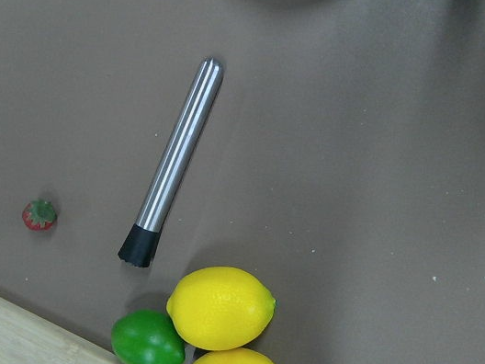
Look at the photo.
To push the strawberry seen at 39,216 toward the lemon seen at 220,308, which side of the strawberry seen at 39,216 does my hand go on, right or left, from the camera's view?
left
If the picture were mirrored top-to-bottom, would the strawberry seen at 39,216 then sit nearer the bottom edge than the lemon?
yes
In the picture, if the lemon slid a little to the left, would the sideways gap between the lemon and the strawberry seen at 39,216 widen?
no
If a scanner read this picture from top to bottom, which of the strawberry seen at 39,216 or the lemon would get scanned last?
the lemon
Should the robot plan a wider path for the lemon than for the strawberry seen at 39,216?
yes
